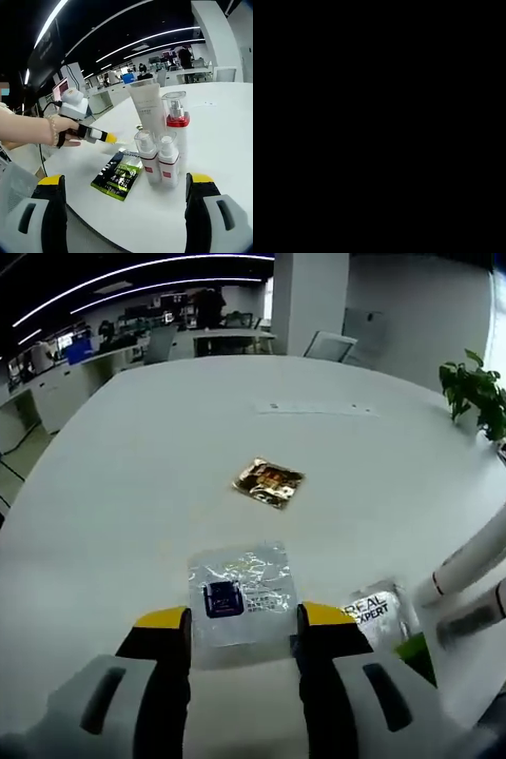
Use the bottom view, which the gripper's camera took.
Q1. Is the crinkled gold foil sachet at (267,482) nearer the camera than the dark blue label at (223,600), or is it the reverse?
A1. dark blue label

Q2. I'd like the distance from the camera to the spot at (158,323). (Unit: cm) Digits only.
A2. 300.9

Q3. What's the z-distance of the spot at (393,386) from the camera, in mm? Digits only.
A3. 699

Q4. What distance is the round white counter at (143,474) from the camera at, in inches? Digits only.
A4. 10.1

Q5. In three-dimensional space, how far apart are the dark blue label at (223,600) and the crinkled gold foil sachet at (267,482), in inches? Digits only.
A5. 6.4

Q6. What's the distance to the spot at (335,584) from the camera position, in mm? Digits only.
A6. 174

